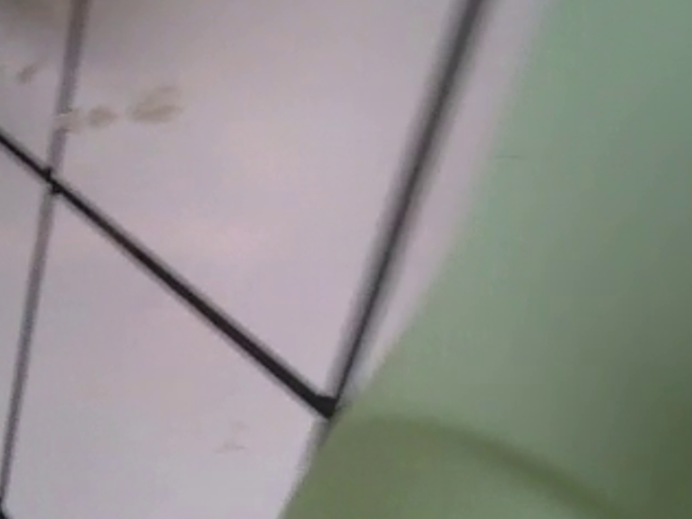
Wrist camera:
In the depth comparison of the spot at (x=152, y=12) and the spot at (x=395, y=139), the closer one is the spot at (x=395, y=139).
From the lens, the spot at (x=458, y=419) is about 12 cm away.
Of the spot at (x=47, y=397) and the spot at (x=360, y=333), the camera is farther from the spot at (x=47, y=397).
In camera coordinates, the spot at (x=353, y=189) has a depth of 13 cm.
In camera coordinates, the spot at (x=458, y=95) has a depth of 12 cm.
A straight line from the spot at (x=360, y=333) to the spot at (x=395, y=139) would be 3 cm long.
